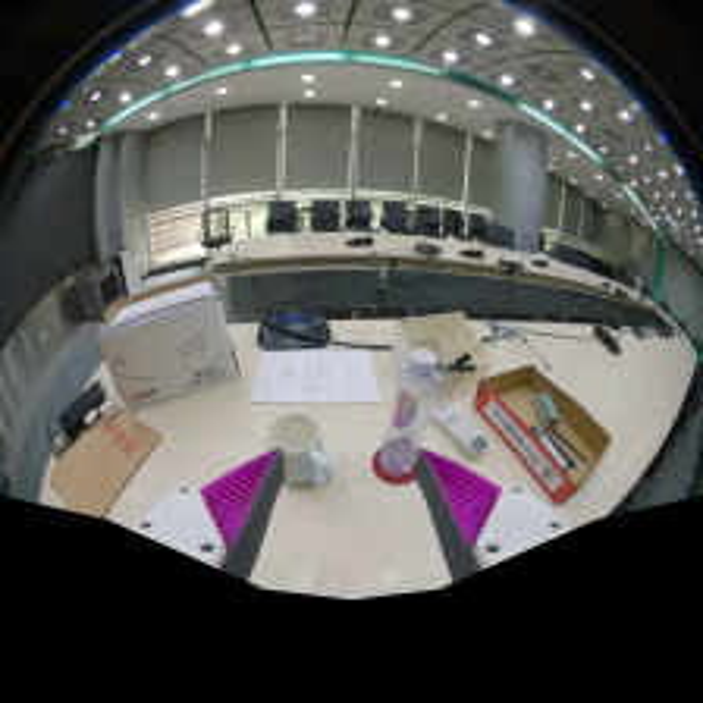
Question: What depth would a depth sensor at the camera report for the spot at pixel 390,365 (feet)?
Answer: Around 2.3 feet.

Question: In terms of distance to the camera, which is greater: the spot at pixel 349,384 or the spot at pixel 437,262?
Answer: The spot at pixel 437,262, I'd say.

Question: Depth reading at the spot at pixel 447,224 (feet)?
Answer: 17.0 feet or so.

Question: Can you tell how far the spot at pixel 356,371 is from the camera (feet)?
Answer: Looks like 2.2 feet.

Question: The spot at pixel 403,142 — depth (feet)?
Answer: Somewhere near 14.0 feet.

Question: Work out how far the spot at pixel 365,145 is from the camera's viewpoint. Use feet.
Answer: Maybe 13.7 feet.

